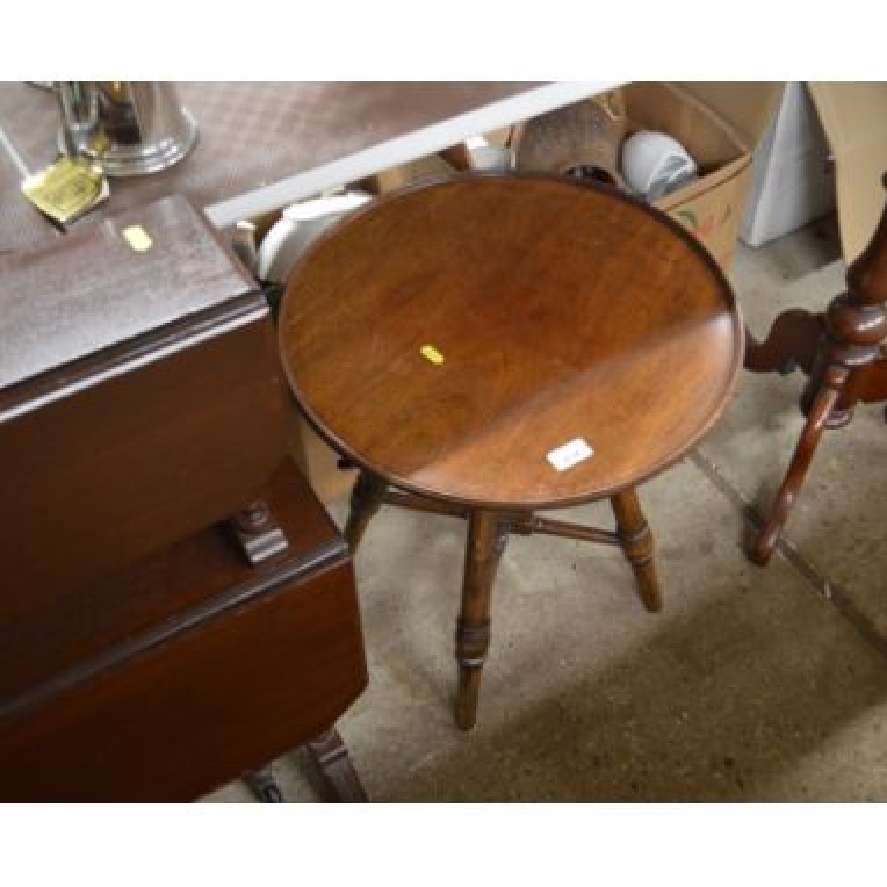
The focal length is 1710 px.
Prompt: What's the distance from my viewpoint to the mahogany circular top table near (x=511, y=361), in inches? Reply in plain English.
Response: The distance from the camera to the mahogany circular top table near (x=511, y=361) is 67.5 inches.

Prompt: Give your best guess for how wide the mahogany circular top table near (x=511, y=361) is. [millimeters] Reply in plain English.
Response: Measured across, the mahogany circular top table near (x=511, y=361) comes to 460 millimeters.

